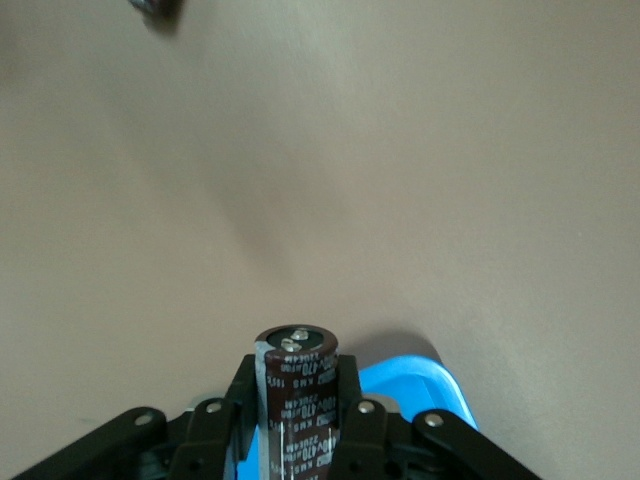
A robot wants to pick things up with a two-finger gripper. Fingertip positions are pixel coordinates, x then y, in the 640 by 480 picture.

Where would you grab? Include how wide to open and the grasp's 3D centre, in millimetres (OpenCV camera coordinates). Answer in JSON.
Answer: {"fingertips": [[360, 357], [473, 387]], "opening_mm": 90, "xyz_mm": [73, 100, 302]}

